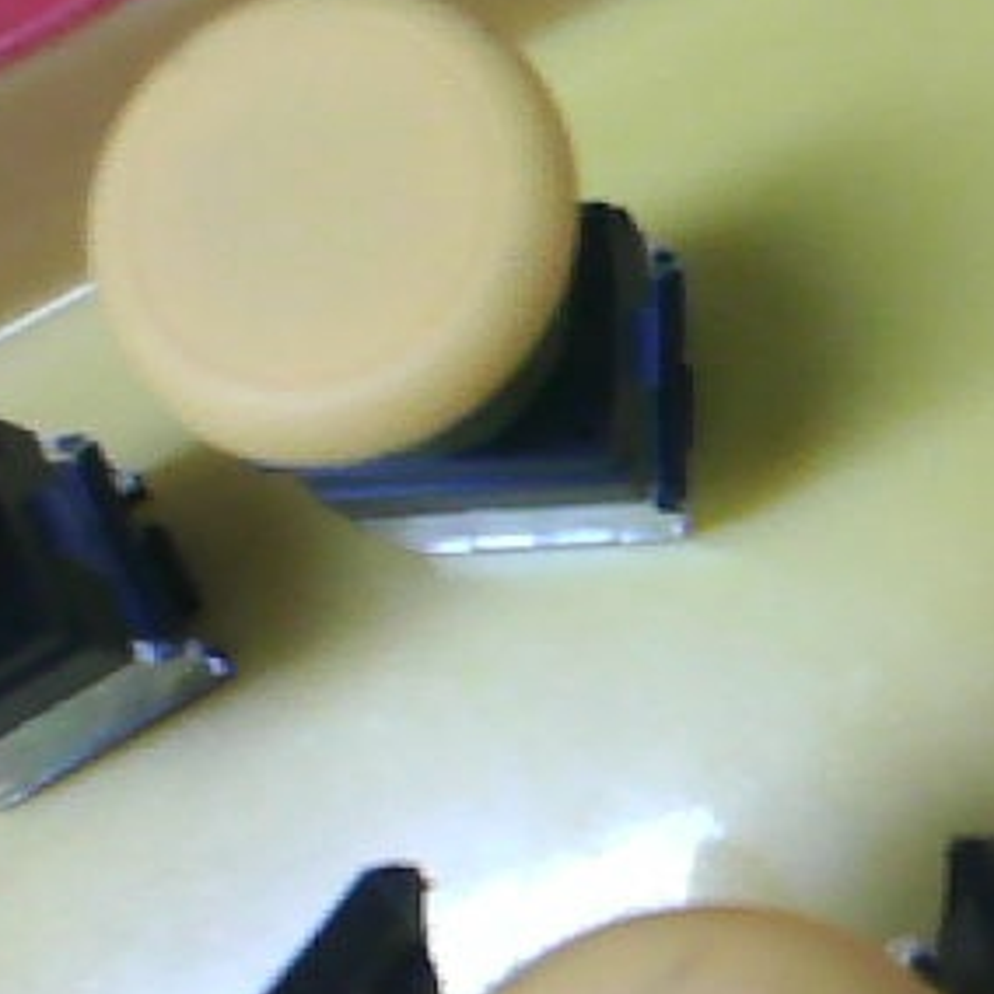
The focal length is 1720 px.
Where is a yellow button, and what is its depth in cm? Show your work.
Location: (330, 211)
Opposite edges: (116, 332), (557, 112)
Size in the image = √((557 − 116)² + (332 − 112)²) = 493 px
Real size ≈ 3.8 cm
Depth = focal length × real size / size in the image = 1720 × 3.8 / 493 = 13.3 cm
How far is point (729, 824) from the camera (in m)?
0.19
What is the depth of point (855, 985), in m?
0.09
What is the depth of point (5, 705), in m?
0.17
